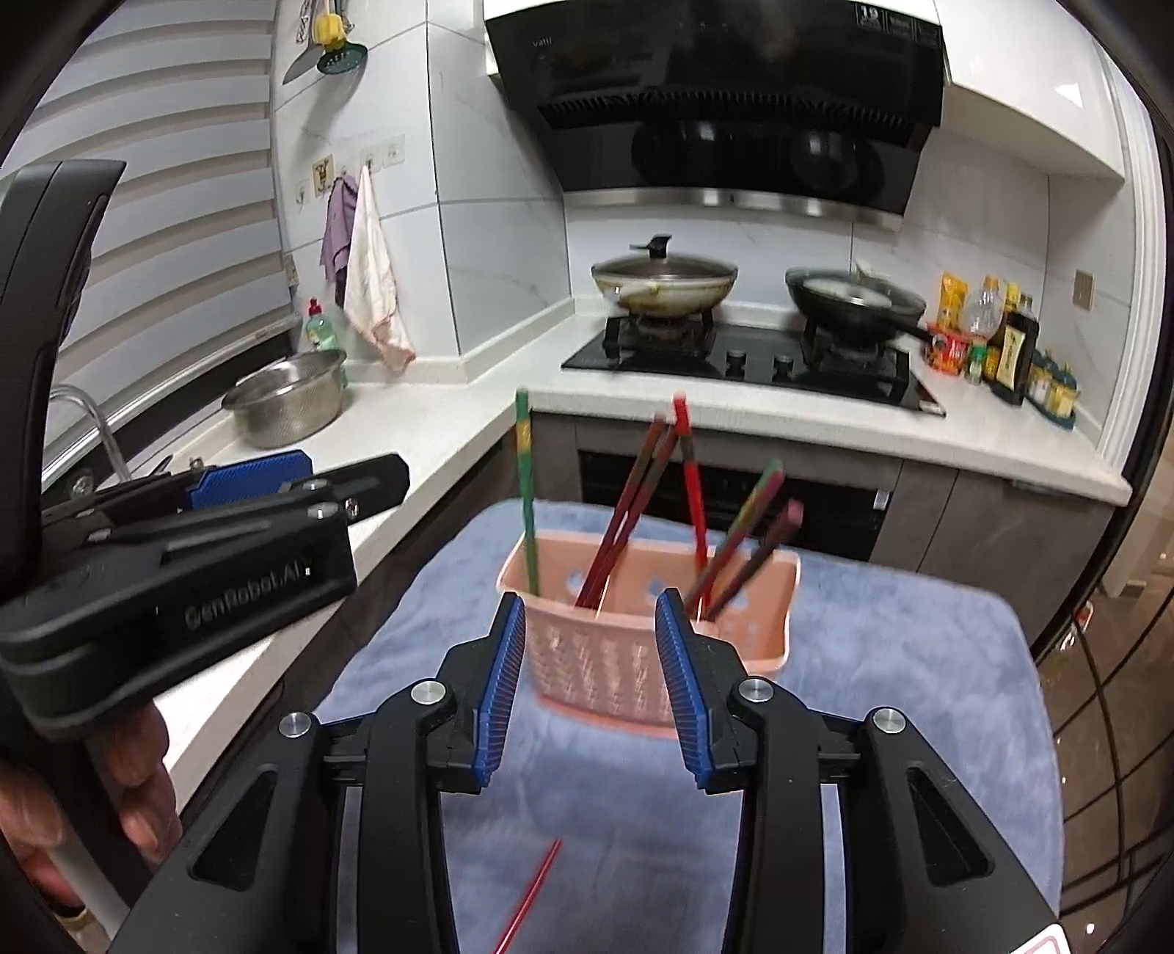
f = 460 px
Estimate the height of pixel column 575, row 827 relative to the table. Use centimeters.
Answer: 0.0
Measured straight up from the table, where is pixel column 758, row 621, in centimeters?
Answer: 8.6
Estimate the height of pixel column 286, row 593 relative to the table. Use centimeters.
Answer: 28.3
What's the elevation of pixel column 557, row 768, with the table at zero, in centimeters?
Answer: 0.0
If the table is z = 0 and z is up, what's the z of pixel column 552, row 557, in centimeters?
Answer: 12.6
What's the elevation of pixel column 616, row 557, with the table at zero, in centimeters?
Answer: 13.7
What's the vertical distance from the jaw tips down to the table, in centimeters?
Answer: 23.7
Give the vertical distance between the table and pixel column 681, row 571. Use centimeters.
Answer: 12.6
